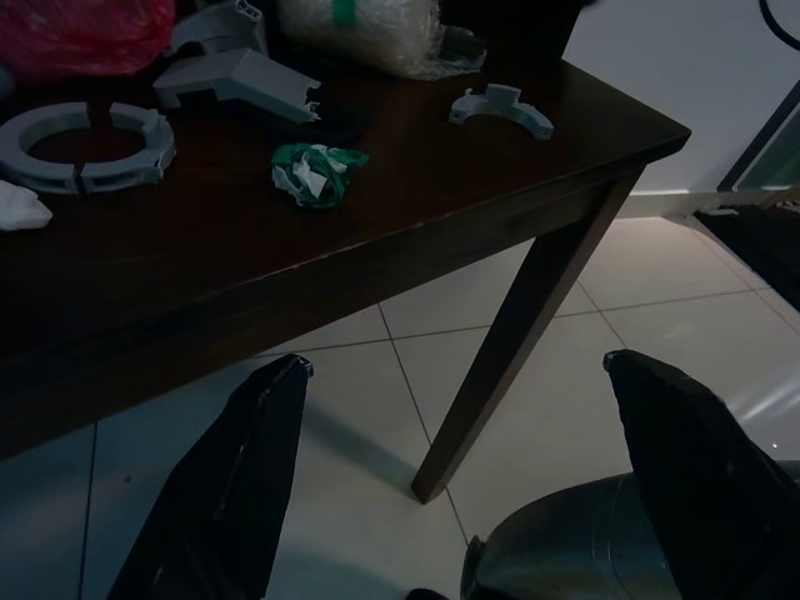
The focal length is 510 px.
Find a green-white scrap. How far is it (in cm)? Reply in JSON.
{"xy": [315, 170], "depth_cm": 24.3}
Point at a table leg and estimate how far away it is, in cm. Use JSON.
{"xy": [500, 351], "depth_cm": 59.1}
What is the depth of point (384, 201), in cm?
27.2
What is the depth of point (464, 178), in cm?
30.5
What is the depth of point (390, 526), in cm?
87.9
